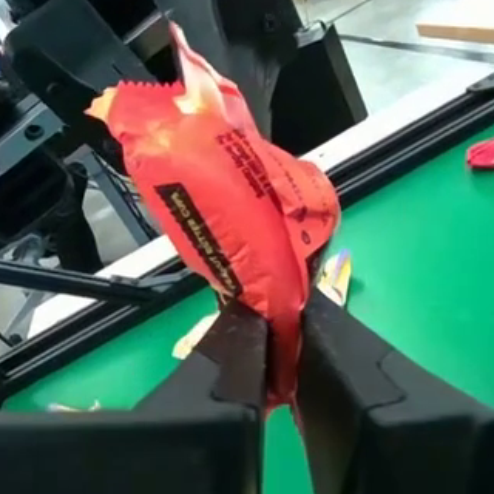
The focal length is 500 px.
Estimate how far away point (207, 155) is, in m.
0.091
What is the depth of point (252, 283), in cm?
9.3
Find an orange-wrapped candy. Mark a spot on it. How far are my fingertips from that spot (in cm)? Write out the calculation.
Where the fingertips would meet: pixel (276, 312), depth ≈ 10.9 cm
Orange-wrapped candy: pixel (241, 201), depth ≈ 9.2 cm
Ahead = object depth - fingertip depth = 9.2 - 10.9 = -1.7 cm
Right of the fingertips ≈ -0.8 cm
Down from the fingertips ≈ -2.3 cm
Total distance = sqrt(ahead^2 + right^2 + down^2) = sqrt((-1.7)^2 + (-0.8)^2 + (-2.3)^2) = 3.0 cm
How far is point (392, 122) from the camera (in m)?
0.671
